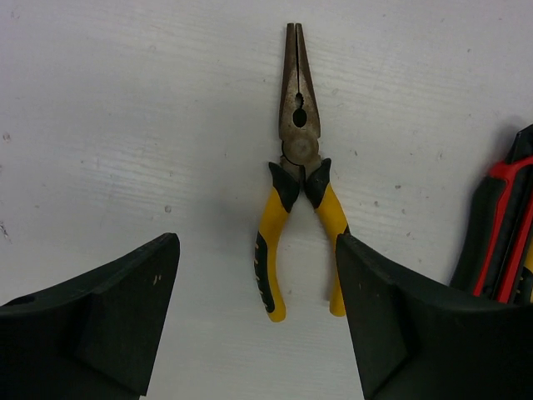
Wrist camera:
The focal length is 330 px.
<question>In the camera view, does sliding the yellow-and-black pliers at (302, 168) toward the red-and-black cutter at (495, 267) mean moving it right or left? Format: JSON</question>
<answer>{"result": "right"}</answer>
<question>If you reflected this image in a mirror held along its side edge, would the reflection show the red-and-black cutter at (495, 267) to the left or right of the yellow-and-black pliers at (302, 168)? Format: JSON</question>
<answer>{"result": "left"}</answer>
